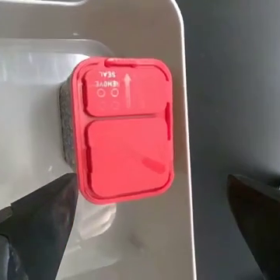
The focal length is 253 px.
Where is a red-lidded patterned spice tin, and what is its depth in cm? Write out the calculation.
Position in the image: (123, 128)
Endpoints: (115, 58), (117, 202)
Span in the image = sqrt((117 - 115)**2 + (202 - 58)**2) = 144 px
Real span ~ 6.7 cm
Distance from the camera = focal length * real span / span in the image = 253 * 6.7 / 144 = 11.8 cm
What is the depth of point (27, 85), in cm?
17.7
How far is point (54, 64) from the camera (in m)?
0.18
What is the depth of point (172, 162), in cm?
12.8
